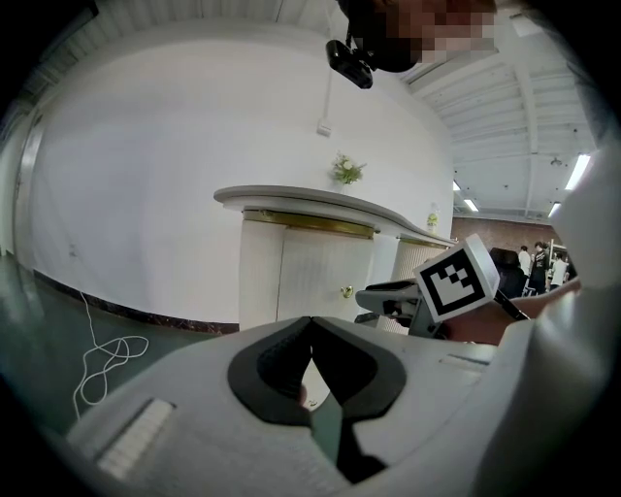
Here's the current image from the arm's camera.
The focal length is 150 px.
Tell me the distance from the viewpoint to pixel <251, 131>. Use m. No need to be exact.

about 0.63 meters

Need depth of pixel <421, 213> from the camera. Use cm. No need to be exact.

about 118 centimeters

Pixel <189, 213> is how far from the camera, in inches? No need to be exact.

about 24 inches

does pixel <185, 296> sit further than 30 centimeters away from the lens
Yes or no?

yes

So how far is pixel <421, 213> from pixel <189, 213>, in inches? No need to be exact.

about 70 inches

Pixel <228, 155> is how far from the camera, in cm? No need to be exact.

about 62 centimeters

